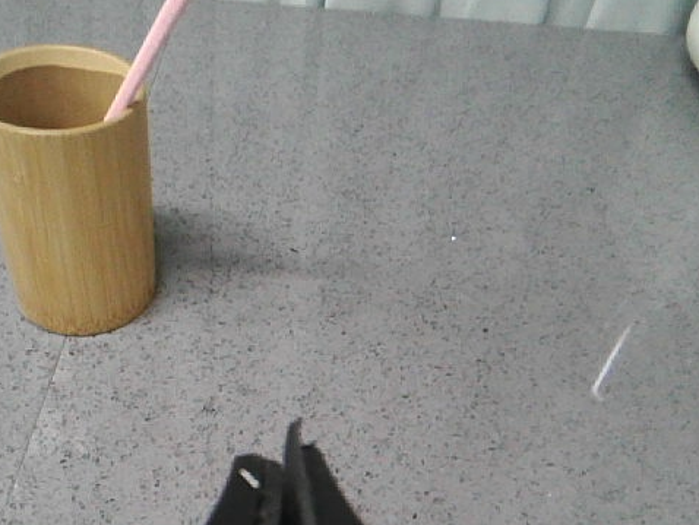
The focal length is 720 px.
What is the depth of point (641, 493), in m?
0.351
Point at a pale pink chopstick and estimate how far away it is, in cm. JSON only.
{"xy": [139, 72], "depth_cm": 31.2}
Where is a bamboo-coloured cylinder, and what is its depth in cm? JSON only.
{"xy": [67, 174], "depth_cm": 32.1}
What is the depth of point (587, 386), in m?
0.396
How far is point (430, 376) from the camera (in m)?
0.395
